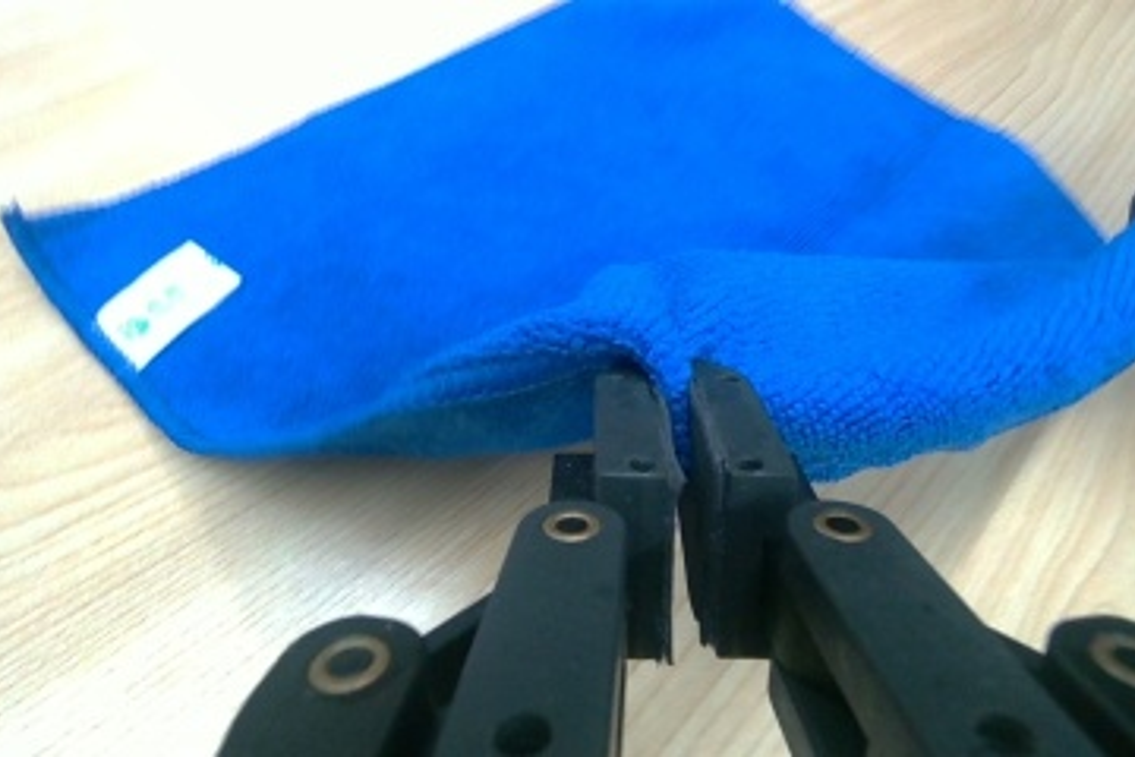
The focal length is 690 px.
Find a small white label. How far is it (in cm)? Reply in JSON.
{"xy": [184, 285], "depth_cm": 19.5}
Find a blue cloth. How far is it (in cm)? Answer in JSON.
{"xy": [654, 190], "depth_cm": 23.9}
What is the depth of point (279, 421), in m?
0.179
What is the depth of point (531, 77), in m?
0.257
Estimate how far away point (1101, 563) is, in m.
0.199
